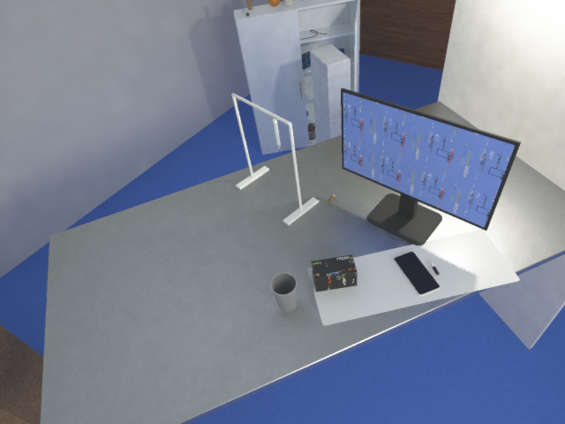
### What's the distance from my viewpoint to pixel 63,410? Reply in plain English.
The depth is 1.08m.

### How far is the phone seen at 417,274 located from the monitor seen at 423,165? Reply in plain English.
Roughly 0.34m in a straight line.

### How far does the cup seen at 284,287 sit from pixel 205,303? Reply in plain English.
approx 0.27m

### Distance of the box seen at 334,273 from the lens? Reply in plain English.
The camera is 1.19m from the box seen at 334,273.

### Can you tell how far pixel 205,303 is from the camera? Reply in plain English.
About 1.26m from the camera.

### What is the depth separation between the monitor seen at 423,165 and pixel 149,204, the farther of the two? Reply in plain English.
About 0.43m.

### I want to know how far pixel 403,336 is from the box seen at 334,273. Reply in plain English.
Roughly 1.05m in a straight line.

